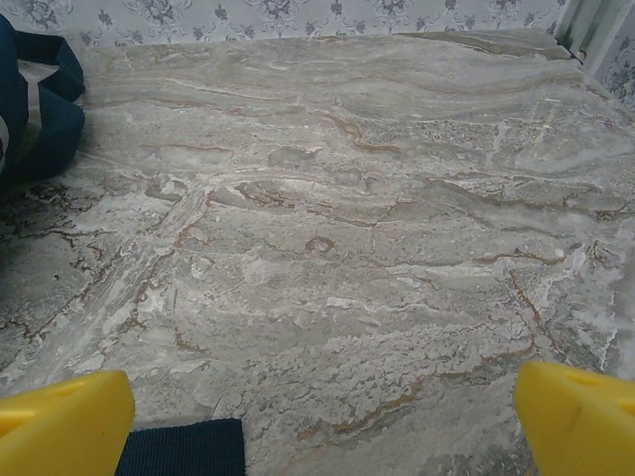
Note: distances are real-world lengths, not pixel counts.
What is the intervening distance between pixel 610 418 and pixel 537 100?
0.963 feet

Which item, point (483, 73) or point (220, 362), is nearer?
point (220, 362)

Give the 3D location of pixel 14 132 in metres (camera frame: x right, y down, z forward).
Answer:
(-0.159, -0.055, 0.200)

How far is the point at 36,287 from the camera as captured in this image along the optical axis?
0.193 metres

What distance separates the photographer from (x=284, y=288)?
189 mm

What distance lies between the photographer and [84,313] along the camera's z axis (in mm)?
182

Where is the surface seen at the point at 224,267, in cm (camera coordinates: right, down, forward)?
(-4.8, 1.5, 19.9)

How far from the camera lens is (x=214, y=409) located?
15.3 cm

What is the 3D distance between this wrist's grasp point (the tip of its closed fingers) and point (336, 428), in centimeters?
6.5

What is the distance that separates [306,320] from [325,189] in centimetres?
8.9

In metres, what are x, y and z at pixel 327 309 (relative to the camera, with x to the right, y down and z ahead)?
(0.004, 0.034, 0.181)

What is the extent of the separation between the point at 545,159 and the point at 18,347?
0.308 m

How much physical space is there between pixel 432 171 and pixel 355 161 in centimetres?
4.9

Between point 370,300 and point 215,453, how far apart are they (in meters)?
0.090

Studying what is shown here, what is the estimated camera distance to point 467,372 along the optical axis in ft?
0.523

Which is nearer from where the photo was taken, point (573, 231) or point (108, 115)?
point (573, 231)

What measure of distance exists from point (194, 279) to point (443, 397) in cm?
12.6

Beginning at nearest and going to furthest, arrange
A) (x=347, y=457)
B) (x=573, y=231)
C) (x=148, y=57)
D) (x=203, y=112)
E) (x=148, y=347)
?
(x=347, y=457), (x=148, y=347), (x=573, y=231), (x=203, y=112), (x=148, y=57)

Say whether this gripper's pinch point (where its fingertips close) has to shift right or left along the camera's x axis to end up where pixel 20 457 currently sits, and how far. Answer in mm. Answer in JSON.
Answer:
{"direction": "left", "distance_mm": 49}

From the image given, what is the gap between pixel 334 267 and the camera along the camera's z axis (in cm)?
19.7

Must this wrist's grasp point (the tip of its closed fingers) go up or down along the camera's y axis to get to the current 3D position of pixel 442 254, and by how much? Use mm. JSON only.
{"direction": "up", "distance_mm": 27}

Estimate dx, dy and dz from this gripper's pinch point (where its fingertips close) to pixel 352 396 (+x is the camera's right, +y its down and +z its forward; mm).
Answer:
(12, 28, 61)

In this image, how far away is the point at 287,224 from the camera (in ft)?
0.712

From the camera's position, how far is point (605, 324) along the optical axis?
171mm

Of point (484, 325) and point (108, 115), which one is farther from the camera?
point (108, 115)

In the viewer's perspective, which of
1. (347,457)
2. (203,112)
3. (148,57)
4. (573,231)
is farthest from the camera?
(148,57)

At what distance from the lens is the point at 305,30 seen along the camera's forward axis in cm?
40.0
